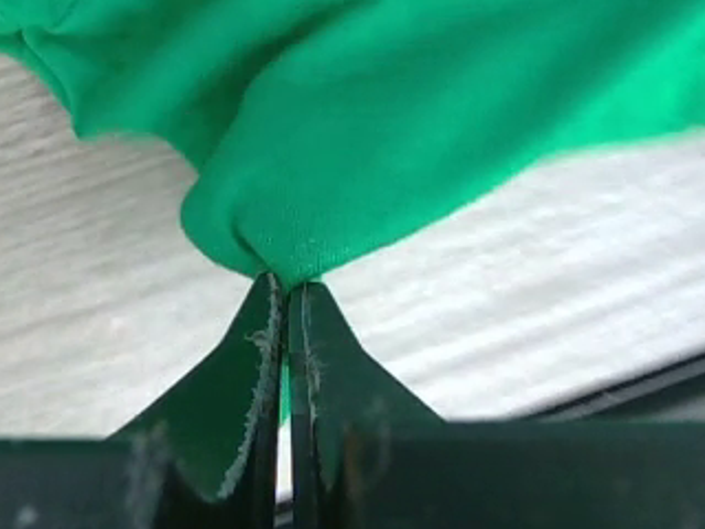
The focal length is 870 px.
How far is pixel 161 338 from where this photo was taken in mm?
215

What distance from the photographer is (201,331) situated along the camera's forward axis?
217mm

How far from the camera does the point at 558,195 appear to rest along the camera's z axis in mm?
229

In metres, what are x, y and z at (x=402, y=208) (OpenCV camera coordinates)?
(0.011, -0.013, 0.203)

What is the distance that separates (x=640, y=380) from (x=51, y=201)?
0.177 meters

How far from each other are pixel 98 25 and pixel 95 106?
17mm

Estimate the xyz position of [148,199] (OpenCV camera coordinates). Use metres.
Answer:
(-0.047, -0.015, 0.198)

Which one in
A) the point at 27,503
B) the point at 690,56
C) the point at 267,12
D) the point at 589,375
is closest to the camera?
the point at 27,503

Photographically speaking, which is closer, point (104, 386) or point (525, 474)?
point (525, 474)

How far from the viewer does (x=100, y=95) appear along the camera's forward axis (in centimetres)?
18.1

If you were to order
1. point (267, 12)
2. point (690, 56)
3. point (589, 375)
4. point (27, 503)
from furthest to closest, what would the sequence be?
1. point (589, 375)
2. point (690, 56)
3. point (267, 12)
4. point (27, 503)

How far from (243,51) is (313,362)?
0.100 meters

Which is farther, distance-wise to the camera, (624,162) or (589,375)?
(589,375)

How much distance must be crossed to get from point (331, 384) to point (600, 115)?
0.141m

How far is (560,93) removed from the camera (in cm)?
20.2

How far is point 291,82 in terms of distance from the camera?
188mm

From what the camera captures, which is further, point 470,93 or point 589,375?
point 589,375

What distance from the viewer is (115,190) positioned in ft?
0.639

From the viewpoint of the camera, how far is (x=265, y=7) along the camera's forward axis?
181 millimetres

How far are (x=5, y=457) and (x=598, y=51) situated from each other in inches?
7.52

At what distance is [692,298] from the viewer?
0.258 metres

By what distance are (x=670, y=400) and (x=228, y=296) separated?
144mm

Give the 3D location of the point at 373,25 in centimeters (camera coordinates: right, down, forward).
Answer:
(0.5, -5.3, 18.9)
